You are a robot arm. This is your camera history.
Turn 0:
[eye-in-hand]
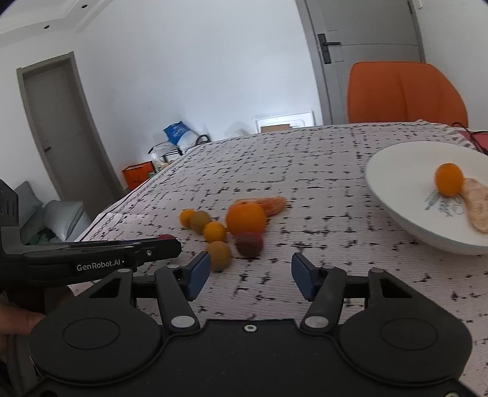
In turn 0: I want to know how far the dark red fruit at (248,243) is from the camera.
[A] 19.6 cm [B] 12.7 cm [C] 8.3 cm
[A]

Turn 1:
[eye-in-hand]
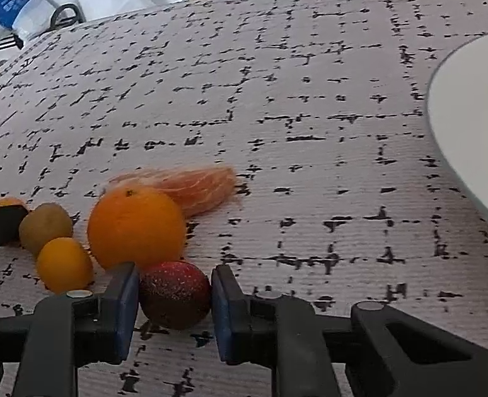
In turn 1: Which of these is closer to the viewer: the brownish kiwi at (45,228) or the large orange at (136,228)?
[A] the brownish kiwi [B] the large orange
[B]

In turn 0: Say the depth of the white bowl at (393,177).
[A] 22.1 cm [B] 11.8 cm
[A]

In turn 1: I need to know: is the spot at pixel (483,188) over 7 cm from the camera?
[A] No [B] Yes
[B]

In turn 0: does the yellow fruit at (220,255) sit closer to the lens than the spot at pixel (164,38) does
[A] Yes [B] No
[A]

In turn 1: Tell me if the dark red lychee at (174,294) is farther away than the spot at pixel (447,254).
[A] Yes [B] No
[B]

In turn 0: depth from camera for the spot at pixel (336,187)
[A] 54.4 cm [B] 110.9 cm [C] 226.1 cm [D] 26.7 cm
[D]

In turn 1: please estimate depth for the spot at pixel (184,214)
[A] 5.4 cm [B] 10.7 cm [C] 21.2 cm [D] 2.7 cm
[C]

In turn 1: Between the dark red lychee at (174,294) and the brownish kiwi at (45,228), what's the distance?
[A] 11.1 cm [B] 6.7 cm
[A]

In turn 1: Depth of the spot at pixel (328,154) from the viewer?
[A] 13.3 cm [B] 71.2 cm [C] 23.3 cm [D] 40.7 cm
[C]

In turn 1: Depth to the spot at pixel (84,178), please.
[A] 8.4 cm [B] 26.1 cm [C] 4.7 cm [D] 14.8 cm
[B]

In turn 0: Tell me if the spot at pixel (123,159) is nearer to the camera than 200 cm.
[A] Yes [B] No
[B]

